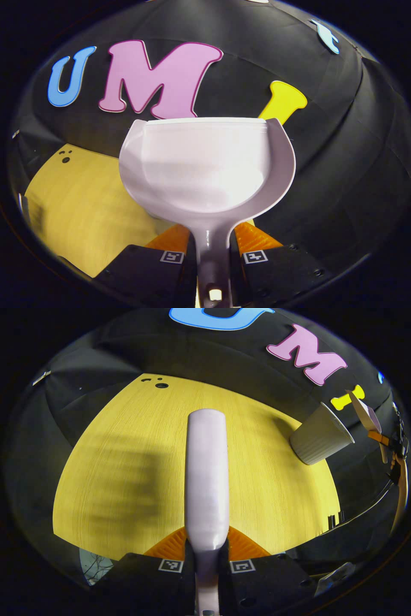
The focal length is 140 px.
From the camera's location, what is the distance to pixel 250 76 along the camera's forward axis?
277mm

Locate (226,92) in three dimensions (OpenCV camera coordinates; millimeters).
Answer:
(52, -177, 313)

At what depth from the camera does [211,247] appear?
3.22 inches

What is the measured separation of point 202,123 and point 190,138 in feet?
0.10

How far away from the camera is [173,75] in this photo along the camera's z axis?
27.9 centimetres

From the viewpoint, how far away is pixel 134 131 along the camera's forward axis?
0.17m

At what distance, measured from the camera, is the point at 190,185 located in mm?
162

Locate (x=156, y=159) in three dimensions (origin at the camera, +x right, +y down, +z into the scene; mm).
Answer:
(-67, 8, 178)

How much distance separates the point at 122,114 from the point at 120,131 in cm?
7.9

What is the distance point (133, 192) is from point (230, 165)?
11.8cm

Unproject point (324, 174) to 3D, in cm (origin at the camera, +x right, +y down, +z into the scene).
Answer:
(57.9, 10.9, 47.6)

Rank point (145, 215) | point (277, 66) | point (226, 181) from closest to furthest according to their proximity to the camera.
point (226, 181), point (277, 66), point (145, 215)

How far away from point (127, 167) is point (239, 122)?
0.16 metres

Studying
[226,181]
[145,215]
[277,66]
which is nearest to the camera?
[226,181]

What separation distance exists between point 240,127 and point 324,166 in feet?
2.01

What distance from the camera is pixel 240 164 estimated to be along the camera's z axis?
167 millimetres

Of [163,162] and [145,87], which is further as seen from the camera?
[145,87]

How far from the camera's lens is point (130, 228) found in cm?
35.0

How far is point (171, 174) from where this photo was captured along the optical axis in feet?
0.56

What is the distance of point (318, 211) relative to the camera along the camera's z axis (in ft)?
1.54

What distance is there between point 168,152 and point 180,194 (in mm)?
66

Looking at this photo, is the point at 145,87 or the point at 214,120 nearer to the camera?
the point at 214,120

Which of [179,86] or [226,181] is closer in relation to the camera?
[226,181]
